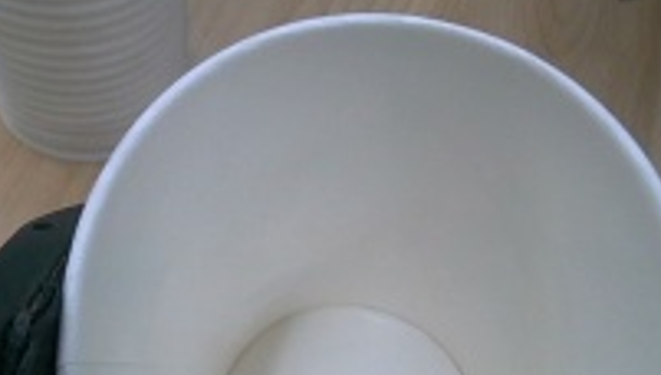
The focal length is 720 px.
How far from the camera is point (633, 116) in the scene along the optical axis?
31.1cm

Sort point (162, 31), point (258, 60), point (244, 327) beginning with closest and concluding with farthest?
point (258, 60) < point (244, 327) < point (162, 31)

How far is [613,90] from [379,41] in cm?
25.5

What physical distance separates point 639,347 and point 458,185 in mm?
31

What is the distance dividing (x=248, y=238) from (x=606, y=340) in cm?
5.1

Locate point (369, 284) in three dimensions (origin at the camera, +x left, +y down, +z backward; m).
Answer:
(-0.007, 0.018, -0.132)

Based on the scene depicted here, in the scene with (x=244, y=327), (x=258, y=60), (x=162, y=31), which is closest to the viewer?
(x=258, y=60)

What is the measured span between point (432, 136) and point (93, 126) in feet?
0.559

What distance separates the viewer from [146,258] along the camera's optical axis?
87 mm

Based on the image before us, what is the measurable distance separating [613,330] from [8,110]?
0.216 metres

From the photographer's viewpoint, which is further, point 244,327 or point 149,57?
point 149,57

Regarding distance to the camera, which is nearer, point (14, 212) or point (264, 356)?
point (264, 356)

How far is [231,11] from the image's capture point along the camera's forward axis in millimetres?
306

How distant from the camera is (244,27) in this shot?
303 millimetres

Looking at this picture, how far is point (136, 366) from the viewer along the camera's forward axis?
0.087 meters

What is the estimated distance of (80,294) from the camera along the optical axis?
7.5 cm

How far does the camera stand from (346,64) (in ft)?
0.304

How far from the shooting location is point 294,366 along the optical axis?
0.432 feet

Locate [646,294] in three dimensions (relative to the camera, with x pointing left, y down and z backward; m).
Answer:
(-0.037, 0.013, -0.086)

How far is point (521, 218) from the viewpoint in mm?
99

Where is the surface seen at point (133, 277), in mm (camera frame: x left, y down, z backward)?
(24, 11, -85)

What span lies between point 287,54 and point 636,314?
0.053 metres

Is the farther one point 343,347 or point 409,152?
point 343,347
